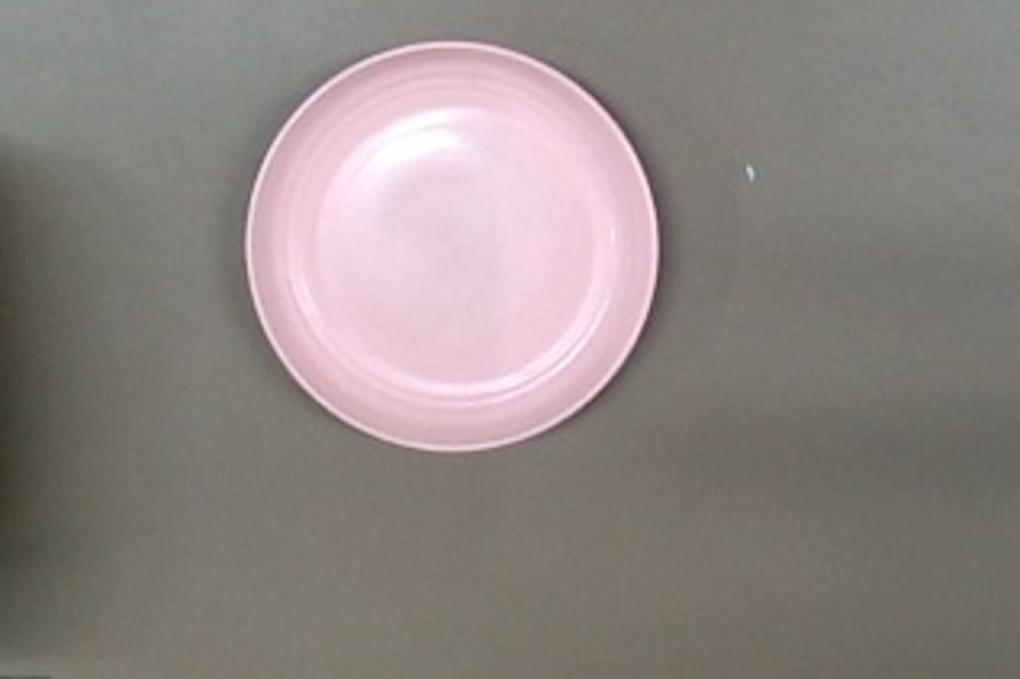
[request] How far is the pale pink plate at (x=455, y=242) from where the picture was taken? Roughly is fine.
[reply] ~62cm
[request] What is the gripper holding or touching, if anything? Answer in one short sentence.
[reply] The gripper doesn't appear to be holding or touching anything.
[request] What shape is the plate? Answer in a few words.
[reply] Round, like a circle.
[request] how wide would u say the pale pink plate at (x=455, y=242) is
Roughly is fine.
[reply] ~20cm
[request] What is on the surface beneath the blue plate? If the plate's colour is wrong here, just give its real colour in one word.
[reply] Pink
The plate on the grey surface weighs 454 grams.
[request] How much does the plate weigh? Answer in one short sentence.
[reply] The plate weighs 454 grams.
